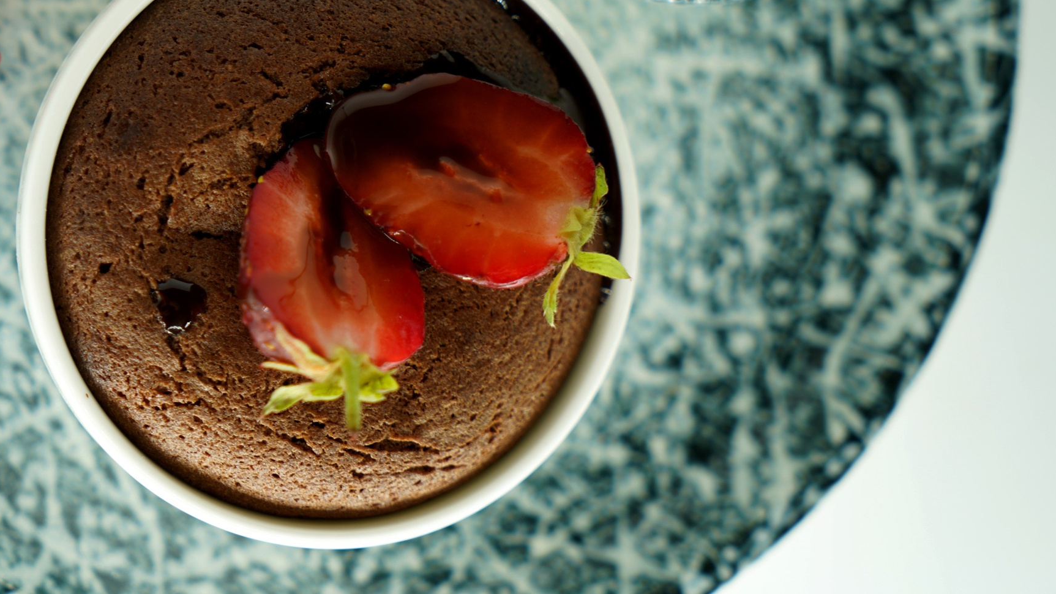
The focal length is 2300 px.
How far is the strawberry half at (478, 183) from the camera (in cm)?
32.0
